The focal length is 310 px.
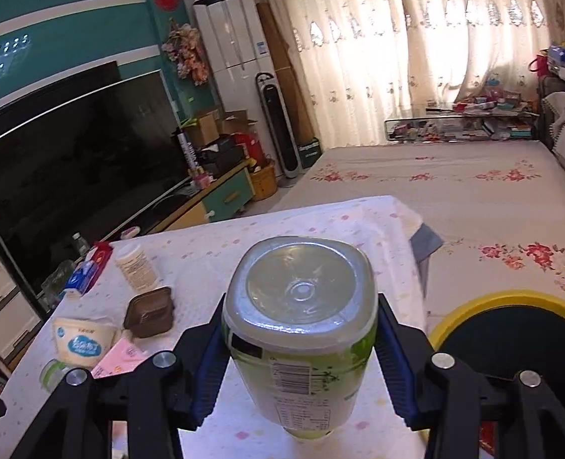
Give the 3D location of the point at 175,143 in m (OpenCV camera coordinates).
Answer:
(-0.777, -0.611, 2.069)

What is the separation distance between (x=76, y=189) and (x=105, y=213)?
249 millimetres

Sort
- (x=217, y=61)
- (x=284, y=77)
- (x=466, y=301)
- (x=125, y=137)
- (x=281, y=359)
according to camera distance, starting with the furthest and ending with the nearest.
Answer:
(x=284, y=77)
(x=217, y=61)
(x=125, y=137)
(x=466, y=301)
(x=281, y=359)

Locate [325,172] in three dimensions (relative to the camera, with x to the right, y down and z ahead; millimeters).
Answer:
(305, -406, 2148)

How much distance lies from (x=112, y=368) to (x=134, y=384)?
260 millimetres

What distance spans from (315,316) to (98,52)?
2.406 metres

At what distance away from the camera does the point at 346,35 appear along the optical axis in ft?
7.461

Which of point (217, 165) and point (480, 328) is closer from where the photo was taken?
point (480, 328)

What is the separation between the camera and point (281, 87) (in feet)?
8.248

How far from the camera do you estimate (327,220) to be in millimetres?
437

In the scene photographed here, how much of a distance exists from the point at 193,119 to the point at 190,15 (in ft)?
3.696

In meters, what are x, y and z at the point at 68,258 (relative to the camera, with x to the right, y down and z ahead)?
(-1.211, 0.164, 1.430)

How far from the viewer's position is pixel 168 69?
212.0cm

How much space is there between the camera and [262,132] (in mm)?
2506

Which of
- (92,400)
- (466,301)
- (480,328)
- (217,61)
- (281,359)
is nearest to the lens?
(92,400)

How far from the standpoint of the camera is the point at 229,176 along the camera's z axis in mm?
2146

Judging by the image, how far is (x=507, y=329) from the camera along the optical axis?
29.4 cm

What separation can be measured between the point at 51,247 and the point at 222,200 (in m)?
1.185

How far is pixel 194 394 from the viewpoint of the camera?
67 mm

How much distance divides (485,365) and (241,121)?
7.661 feet

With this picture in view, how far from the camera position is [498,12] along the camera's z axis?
152.4 cm

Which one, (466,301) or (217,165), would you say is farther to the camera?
(217,165)

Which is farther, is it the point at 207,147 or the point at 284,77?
the point at 284,77
